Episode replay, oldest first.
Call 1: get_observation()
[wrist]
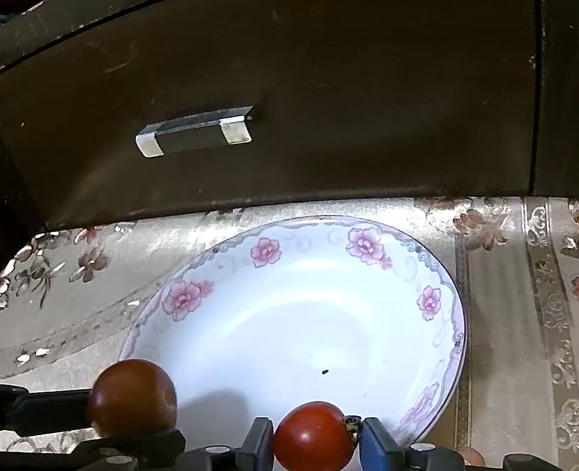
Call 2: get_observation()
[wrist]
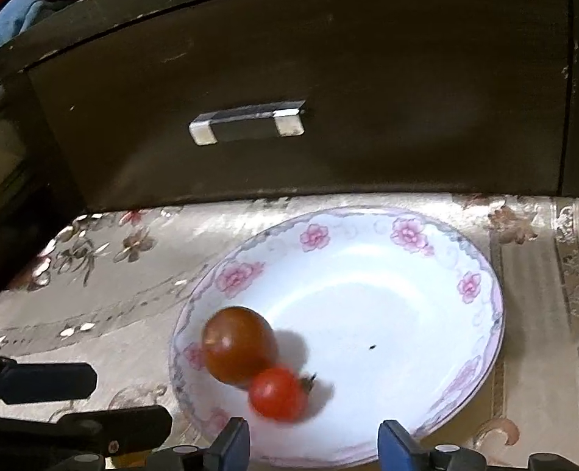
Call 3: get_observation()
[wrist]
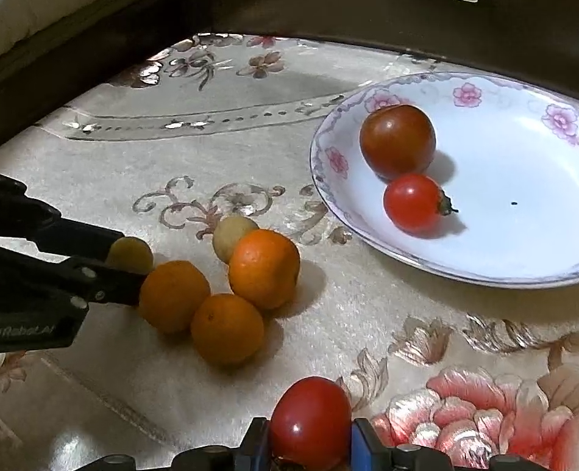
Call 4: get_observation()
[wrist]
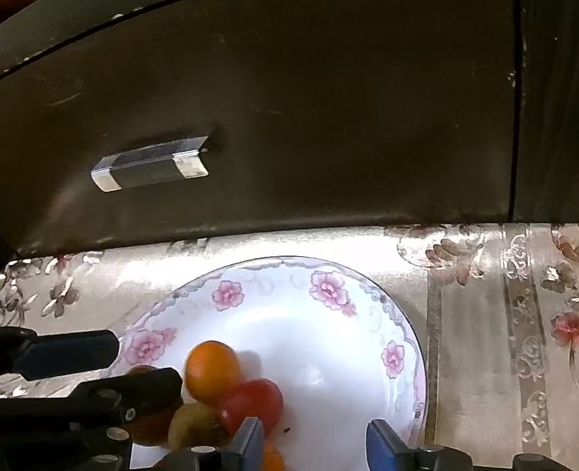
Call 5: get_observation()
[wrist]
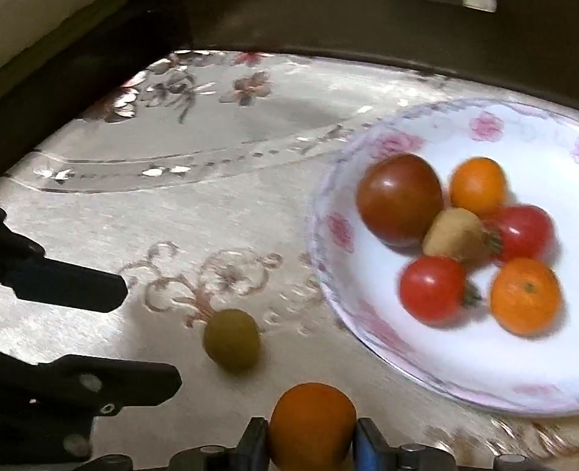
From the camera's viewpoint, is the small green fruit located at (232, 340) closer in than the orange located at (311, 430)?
no

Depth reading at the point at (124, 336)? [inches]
8.4 inches

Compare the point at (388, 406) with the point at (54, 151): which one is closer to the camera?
the point at (388, 406)

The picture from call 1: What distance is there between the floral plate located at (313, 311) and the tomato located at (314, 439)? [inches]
5.1 inches

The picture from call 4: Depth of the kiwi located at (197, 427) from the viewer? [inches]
7.7 inches

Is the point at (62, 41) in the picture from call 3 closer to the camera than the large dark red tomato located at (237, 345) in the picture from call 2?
no

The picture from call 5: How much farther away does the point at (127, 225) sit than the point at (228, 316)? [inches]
3.1 inches

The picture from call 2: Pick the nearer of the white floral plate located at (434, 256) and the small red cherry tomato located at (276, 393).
the small red cherry tomato

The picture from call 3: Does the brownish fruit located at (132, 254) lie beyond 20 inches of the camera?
no

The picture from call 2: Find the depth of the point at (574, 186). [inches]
10.7 inches

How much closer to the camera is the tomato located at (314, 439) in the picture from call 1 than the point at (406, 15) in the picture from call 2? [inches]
5.2 inches

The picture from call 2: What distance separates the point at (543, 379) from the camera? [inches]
7.6 inches

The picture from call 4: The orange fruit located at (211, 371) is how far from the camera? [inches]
8.6 inches

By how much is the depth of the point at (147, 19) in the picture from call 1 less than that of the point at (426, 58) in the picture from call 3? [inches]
2.5 inches

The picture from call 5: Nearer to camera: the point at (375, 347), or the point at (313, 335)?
the point at (375, 347)

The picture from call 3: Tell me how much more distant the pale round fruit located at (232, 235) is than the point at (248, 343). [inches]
1.5 inches

